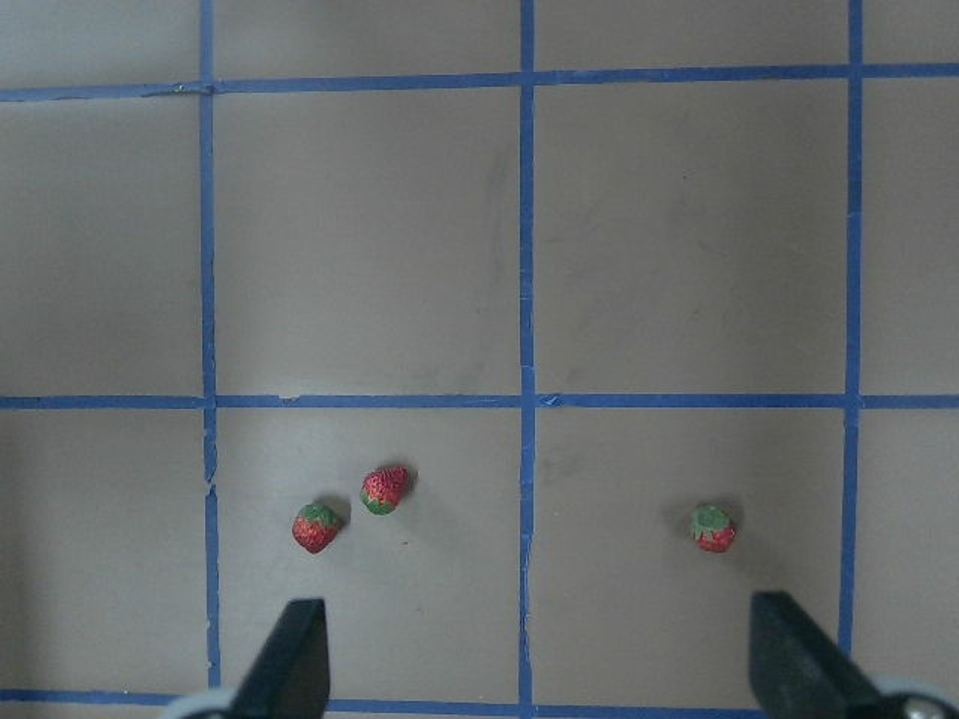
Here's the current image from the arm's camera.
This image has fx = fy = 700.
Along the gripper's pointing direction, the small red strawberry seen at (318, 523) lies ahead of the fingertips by 0.337 m.
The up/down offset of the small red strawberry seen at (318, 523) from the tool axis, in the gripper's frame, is 0.096 m down.
